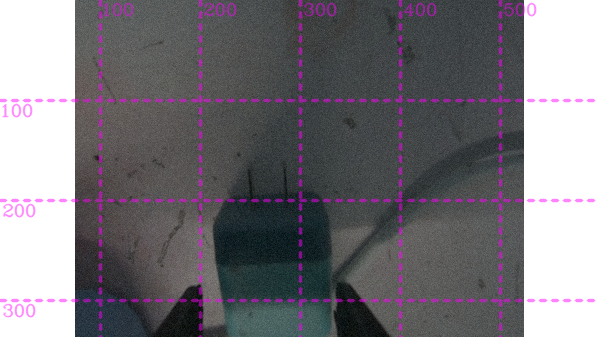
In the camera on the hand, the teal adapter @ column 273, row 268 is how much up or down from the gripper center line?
0.9 cm up.
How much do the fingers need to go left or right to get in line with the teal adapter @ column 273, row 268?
0.3 cm right.
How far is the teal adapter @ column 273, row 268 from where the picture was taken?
9.4 cm.
